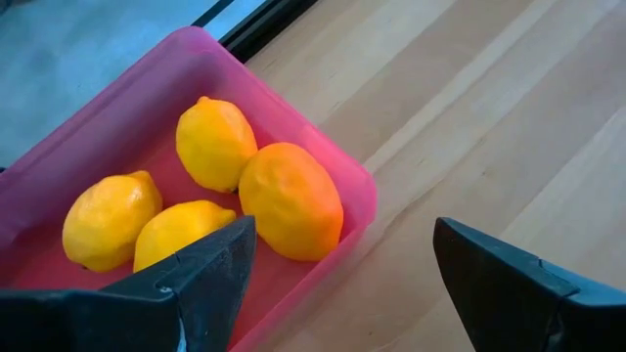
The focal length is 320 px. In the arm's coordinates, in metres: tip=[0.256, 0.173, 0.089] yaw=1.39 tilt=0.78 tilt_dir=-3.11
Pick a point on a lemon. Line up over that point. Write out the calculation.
Lemon: at (190, 219)
Going straight down, the gripper lands at: (364, 272)
Offset right in the picture ≈ -0.097 m
Offset up in the picture ≈ 0.027 m
Picture right, in the arm's axes = (cos(yaw), sin(yaw)) = (cos(1.39), sin(1.39)) = (0.180, 0.984)
Picture up, in the arm's axes = (-sin(yaw), cos(yaw)) = (-0.984, 0.180)
Move = offset right × picture right + offset up × picture up = -0.097 × (0.180, 0.984) + 0.027 × (-0.984, 0.180) = (-0.044, -0.091) m
Target = tip + move = (0.256, 0.173) + (-0.044, -0.091) = (0.212, 0.082) m
Distance to move = √((-0.044)² + (-0.091)²) = 0.101 m
Lined up already (within 0.02 m)? 0.101 ≥ 0.02, so no
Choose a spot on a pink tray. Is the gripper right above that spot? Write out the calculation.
Pink tray: at (113, 140)
Going straight down, the gripper lands at: (364, 272)
Offset right in the picture ≈ -0.178 m
Offset up in the picture ≈ 0.094 m
Picture right, in the arm's axes = (cos(yaw), sin(yaw)) = (cos(1.39), sin(1.39)) = (0.180, 0.984)
Picture up, in the arm's axes = (-sin(yaw), cos(yaw)) = (-0.984, 0.180)
Move = offset right × picture right + offset up × picture up = -0.178 × (0.180, 0.984) + 0.094 × (-0.984, 0.180) = (-0.125, -0.158) m
Target = tip + move = (0.256, 0.173) + (-0.125, -0.158) = (0.131, 0.015) m
Distance to move = √((-0.125)² + (-0.158)²) = 0.201 m
Lined up (within 0.02 m)? 0.201 ≥ 0.02, so no
